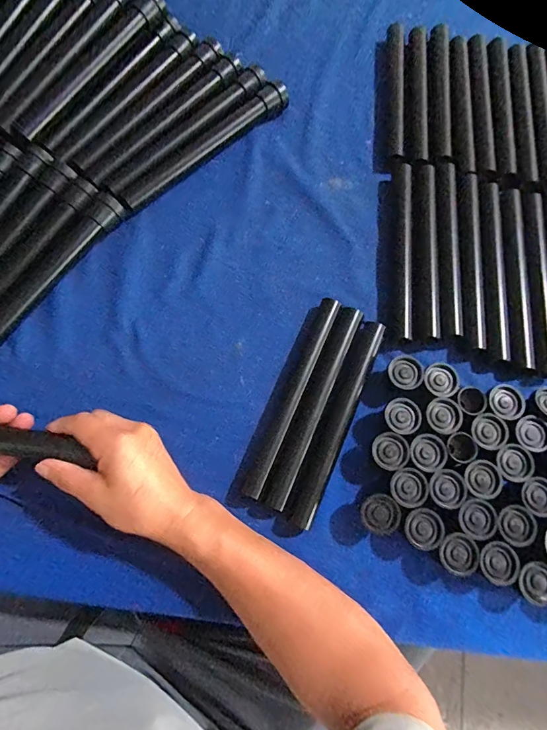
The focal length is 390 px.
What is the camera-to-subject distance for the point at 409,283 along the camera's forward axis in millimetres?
427

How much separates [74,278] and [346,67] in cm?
45.5

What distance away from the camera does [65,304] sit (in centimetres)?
42.1

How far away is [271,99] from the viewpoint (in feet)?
1.580

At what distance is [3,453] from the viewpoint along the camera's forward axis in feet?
1.156

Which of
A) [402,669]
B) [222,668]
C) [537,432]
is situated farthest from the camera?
[222,668]

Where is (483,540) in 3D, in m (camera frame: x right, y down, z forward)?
(0.190, 0.159, 0.350)

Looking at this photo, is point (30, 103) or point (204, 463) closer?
point (204, 463)

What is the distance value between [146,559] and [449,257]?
458 millimetres

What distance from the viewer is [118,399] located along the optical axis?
1.328 feet

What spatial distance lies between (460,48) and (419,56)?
0.055m

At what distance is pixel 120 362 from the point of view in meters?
0.413

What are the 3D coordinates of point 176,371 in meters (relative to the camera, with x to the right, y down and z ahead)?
(-0.105, 0.007, 0.415)

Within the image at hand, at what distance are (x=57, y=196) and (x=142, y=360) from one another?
21.3 centimetres

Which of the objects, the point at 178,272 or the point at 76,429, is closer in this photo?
the point at 76,429

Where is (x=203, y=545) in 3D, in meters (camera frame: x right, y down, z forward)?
(-0.057, 0.145, 0.311)

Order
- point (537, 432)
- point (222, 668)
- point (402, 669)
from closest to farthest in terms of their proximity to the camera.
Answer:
point (402, 669) → point (537, 432) → point (222, 668)

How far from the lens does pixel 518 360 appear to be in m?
0.407

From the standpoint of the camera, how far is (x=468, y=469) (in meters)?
0.367

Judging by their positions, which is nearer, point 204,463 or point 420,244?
point 204,463

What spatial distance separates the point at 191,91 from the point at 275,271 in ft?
0.845

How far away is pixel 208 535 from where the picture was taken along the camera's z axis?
1.035 feet

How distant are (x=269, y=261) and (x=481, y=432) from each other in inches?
11.40
